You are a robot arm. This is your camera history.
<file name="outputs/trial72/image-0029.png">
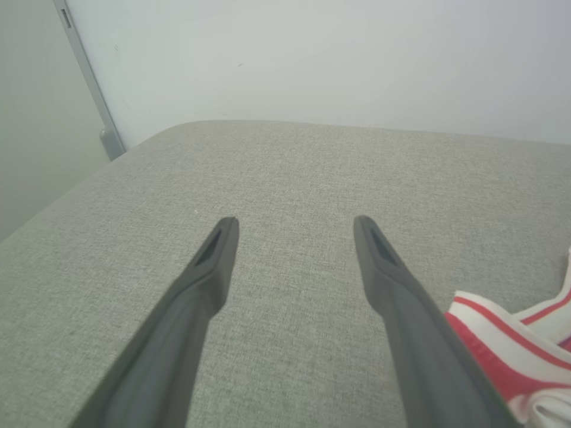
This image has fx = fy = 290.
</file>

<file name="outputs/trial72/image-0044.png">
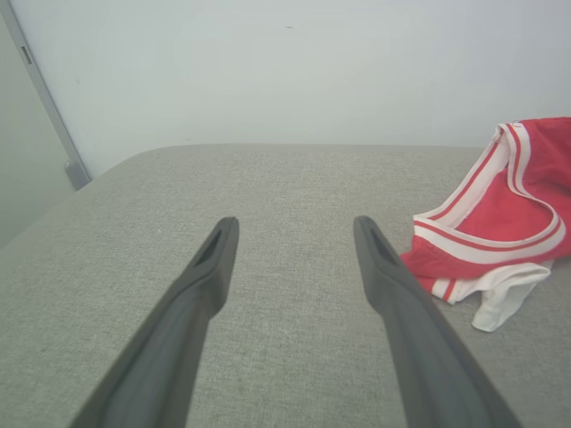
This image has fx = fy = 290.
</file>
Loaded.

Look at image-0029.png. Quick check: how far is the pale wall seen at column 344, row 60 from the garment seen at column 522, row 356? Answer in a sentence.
The estimated distance from the garment seen at column 522, row 356 to the pale wall seen at column 344, row 60 is 56.7 centimetres.

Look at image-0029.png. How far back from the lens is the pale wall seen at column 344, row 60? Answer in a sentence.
The camera is separated from the pale wall seen at column 344, row 60 by 55.3 centimetres.

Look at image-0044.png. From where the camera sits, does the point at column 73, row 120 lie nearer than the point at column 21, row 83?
no

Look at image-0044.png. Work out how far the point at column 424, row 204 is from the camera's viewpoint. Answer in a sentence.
In camera coordinates, the point at column 424, row 204 has a depth of 29.6 centimetres.

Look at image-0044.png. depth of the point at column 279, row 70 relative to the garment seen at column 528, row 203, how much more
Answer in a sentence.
The depth offset of the point at column 279, row 70 relative to the garment seen at column 528, row 203 is 37.2 centimetres.

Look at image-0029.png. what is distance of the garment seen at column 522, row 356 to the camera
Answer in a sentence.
The distance between the camera and the garment seen at column 522, row 356 comes out to 12.1 centimetres.

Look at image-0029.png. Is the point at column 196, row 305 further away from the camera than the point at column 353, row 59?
no

